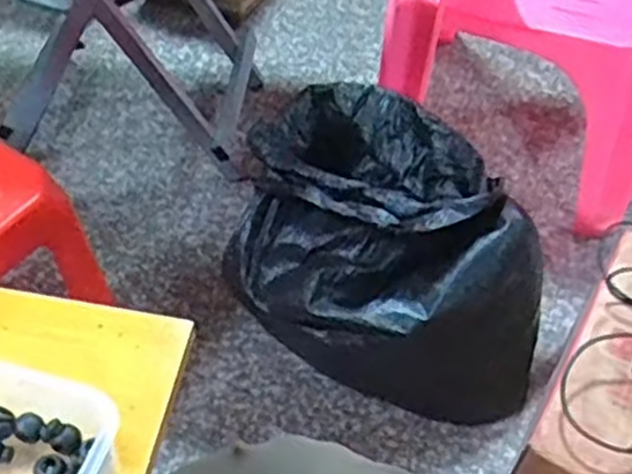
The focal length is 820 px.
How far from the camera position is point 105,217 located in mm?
1203

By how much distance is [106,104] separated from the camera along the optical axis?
138.8 centimetres

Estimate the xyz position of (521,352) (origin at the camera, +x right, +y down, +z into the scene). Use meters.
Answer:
(0.239, 0.133, 0.960)

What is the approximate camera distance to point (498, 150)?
133.2 cm

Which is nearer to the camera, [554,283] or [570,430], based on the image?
[570,430]

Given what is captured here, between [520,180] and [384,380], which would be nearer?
[384,380]

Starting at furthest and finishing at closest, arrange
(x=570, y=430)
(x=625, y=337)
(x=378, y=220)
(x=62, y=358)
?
1. (x=378, y=220)
2. (x=625, y=337)
3. (x=570, y=430)
4. (x=62, y=358)

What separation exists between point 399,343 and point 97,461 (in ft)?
1.775

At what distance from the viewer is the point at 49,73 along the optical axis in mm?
1210

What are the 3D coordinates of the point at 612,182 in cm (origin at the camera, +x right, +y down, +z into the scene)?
(46.6, -8.6, 130.2)

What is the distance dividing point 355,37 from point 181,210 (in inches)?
21.46

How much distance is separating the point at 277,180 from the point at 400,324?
0.224 metres

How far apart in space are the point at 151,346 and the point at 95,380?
0.036 meters

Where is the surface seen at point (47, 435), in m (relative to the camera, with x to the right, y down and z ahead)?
(-0.135, 0.100, 0.413)

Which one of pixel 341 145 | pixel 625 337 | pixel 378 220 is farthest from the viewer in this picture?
pixel 341 145

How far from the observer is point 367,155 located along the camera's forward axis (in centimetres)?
109.9

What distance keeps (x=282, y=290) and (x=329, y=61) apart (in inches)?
26.09

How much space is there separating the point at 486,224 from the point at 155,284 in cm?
46.2

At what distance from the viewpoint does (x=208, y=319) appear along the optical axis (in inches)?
42.61

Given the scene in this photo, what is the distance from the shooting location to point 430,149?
1.017 metres

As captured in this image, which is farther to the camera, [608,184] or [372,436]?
[608,184]

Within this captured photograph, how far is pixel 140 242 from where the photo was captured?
117.2 centimetres

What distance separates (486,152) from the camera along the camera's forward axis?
133.8cm
